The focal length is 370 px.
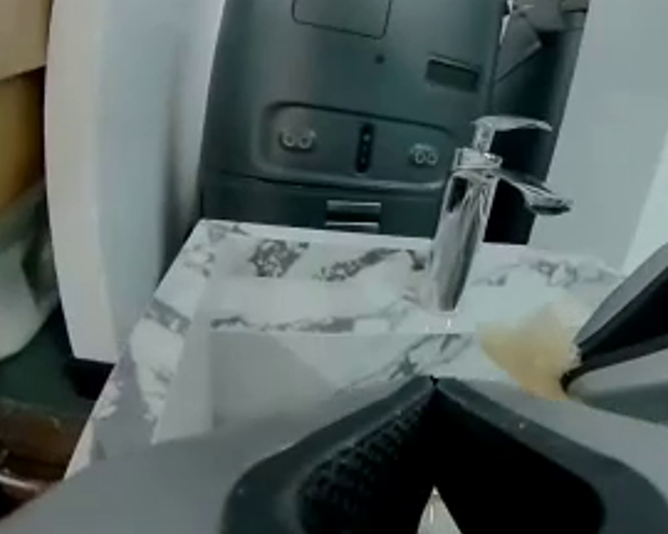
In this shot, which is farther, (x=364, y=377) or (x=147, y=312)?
(x=364, y=377)

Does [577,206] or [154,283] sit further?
[154,283]

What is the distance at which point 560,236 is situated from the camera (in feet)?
1.96

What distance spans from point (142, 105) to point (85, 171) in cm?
19.1

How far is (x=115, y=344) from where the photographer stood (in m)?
0.69

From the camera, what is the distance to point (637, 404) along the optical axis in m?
0.12

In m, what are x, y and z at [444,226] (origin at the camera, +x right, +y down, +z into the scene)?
(0.094, -0.034, 0.310)

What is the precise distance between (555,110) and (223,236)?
88.6 centimetres

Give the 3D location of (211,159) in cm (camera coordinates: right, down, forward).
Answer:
(-23.0, -19.0, 67.6)

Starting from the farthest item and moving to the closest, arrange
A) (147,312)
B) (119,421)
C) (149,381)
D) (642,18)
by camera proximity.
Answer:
(642,18), (147,312), (149,381), (119,421)

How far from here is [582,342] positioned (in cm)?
15.6

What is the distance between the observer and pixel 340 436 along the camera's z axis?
0.263 feet

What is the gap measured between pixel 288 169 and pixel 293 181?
0.02 m

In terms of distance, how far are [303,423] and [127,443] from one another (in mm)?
103

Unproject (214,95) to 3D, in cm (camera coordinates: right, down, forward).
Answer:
(-22.9, -30.2, 64.0)

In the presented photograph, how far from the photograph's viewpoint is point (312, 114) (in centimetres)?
61.0

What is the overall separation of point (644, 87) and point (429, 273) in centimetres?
45.4

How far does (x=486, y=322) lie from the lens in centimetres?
32.9

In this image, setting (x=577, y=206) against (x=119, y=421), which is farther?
(x=577, y=206)

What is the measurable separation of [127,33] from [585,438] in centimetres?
74.0

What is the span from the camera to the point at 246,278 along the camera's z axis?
1.161ft

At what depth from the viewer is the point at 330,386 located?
32.2 cm

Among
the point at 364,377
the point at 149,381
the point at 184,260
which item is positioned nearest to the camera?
the point at 149,381
